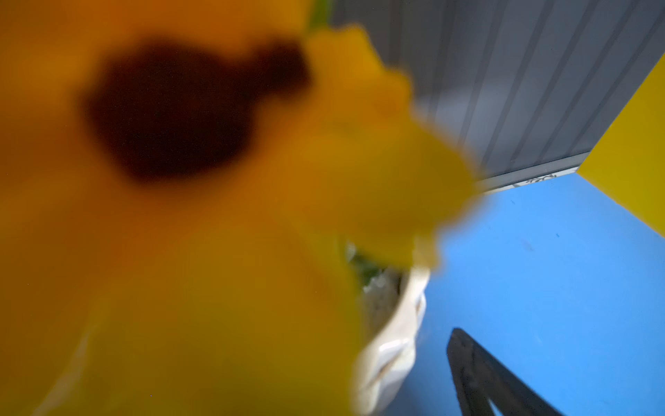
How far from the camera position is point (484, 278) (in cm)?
14.3

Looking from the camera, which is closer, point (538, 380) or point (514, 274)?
point (538, 380)

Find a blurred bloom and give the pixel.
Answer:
[180, 216]

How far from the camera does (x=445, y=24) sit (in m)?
0.234

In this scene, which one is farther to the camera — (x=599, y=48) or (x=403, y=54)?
(x=599, y=48)

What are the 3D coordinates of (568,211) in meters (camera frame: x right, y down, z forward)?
(0.167, 0.003, 0.164)

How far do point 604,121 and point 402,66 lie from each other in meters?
0.356

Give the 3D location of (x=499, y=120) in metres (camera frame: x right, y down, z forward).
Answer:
(0.227, -0.111, 0.317)

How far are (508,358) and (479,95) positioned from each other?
0.279 meters

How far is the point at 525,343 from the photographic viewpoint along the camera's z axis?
0.121 metres

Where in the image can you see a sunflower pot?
(390,338)

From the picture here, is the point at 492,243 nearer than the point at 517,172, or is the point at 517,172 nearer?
the point at 492,243

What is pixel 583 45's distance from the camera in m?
0.269

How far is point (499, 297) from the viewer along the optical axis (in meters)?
0.135

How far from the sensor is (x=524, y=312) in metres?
0.129

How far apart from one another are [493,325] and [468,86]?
257 mm

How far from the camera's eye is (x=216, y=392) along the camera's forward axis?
0.215 feet

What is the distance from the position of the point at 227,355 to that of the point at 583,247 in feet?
0.677

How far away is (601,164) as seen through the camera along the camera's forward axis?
0.579 ft
